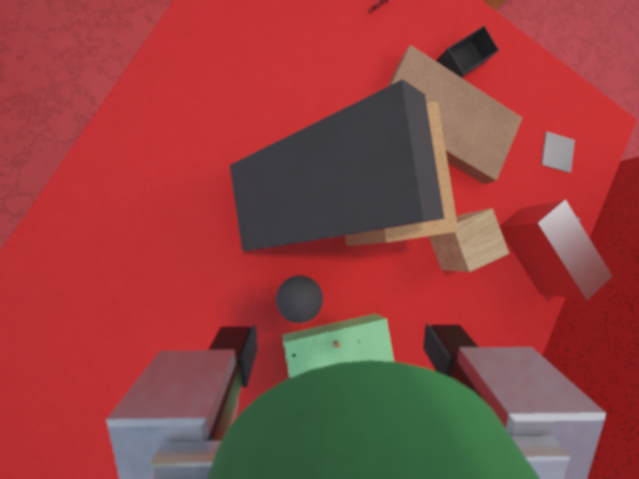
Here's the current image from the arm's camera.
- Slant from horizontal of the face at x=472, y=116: 0°
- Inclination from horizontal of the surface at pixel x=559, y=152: 0°
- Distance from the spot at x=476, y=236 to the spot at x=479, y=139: 14.8 centimetres
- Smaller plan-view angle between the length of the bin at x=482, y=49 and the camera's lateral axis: 35°
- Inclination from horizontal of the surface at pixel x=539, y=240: 89°
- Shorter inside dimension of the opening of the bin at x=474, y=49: 3.8 centimetres
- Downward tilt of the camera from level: 78°
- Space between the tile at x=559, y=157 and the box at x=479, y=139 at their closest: 6.5 centimetres
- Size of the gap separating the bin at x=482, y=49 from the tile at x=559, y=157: 14.4 centimetres
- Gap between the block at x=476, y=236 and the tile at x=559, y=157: 16.2 centimetres
